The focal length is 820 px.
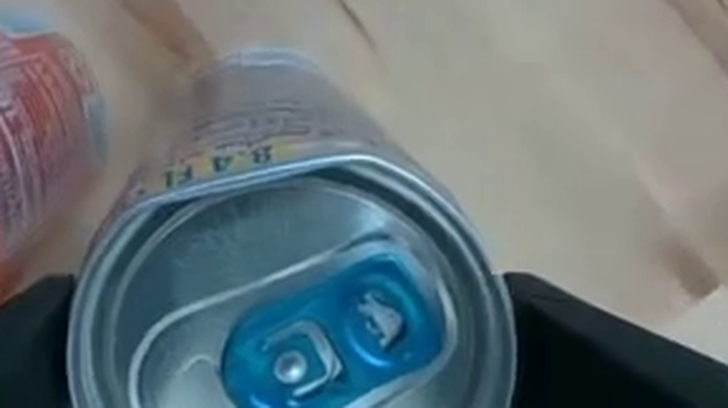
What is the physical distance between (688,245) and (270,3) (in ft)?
0.44

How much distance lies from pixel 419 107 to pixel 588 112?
0.150 ft

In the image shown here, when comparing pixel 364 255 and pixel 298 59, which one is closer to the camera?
pixel 364 255

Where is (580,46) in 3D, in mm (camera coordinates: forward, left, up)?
(232, -57, 42)

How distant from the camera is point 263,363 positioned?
0.309 feet

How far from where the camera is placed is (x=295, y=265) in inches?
3.73

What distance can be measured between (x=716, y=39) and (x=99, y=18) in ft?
0.54

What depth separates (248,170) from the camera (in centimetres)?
9.1

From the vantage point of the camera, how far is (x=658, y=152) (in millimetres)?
242

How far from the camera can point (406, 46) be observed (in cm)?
22.6

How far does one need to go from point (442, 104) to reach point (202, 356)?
0.15 metres

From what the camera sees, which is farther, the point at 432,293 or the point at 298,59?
the point at 298,59

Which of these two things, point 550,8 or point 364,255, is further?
point 550,8

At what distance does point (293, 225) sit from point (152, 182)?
17 mm

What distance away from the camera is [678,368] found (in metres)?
0.08

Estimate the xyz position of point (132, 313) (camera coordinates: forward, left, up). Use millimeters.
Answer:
(92, 27, -13)

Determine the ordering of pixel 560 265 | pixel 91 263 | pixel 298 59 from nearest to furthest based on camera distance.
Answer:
1. pixel 91 263
2. pixel 298 59
3. pixel 560 265

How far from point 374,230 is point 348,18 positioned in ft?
0.45

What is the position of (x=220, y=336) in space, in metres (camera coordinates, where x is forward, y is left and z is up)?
(0.094, 0.017, -0.015)

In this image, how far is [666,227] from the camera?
247mm

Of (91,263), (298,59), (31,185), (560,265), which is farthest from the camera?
(560,265)

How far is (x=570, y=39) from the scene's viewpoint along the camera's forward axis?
0.23 metres

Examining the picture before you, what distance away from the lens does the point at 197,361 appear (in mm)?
94
